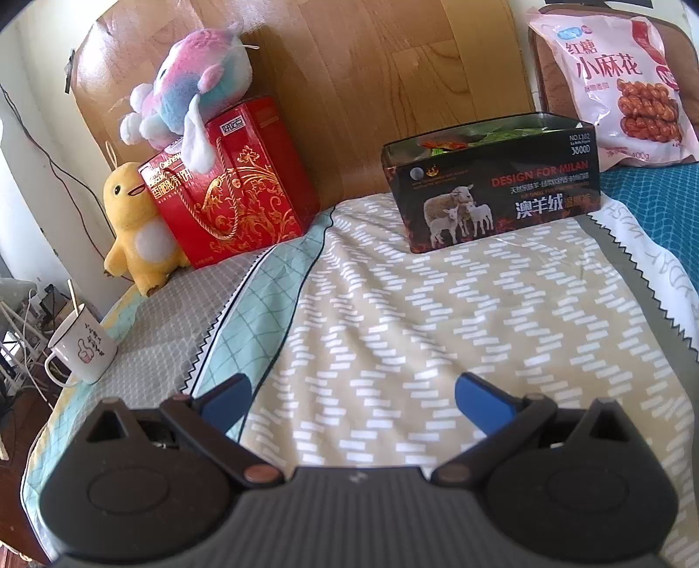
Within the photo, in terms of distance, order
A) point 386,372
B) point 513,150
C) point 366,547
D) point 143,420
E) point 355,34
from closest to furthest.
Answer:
1. point 366,547
2. point 143,420
3. point 386,372
4. point 513,150
5. point 355,34

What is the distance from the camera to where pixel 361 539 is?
0.04 metres

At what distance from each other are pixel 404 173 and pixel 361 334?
0.428 feet

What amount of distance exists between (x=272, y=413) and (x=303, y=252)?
0.21m

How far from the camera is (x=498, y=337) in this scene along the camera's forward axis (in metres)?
0.19

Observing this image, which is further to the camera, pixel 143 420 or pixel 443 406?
pixel 443 406

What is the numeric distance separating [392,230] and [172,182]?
0.31 m

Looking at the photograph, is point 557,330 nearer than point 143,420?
No

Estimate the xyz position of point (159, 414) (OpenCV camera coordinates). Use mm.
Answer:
(-59, 34, 79)

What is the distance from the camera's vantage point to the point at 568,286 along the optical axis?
19.1 cm

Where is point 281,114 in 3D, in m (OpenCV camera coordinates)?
(-0.112, -0.269, 0.410)

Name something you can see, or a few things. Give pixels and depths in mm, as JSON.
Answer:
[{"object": "yellow plush duck", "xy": [136, 232], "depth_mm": 414}, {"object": "thumbs-up drawing", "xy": [83, 350], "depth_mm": 306}, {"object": "patterned beige-and-white bedspread", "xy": [437, 332], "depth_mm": 209}, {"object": "pink-and-blue plush toy", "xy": [192, 88], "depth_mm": 273}]

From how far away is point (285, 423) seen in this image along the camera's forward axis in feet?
0.63

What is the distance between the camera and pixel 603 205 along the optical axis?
24.3 centimetres

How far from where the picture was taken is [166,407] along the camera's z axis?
80 mm

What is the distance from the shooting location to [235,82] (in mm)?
310

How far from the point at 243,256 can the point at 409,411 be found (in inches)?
13.01

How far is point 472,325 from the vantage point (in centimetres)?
20.1
